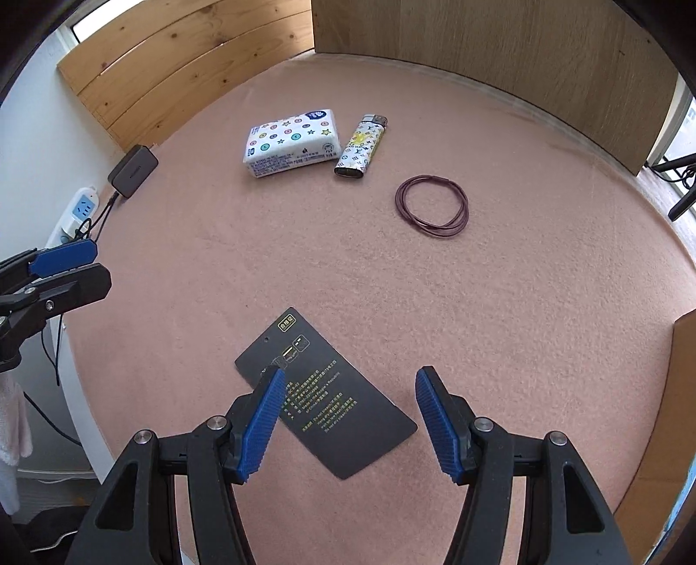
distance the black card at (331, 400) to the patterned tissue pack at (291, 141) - 7 inches
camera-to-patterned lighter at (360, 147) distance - 7 inches
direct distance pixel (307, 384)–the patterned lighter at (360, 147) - 7 inches
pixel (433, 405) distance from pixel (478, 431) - 1 inch
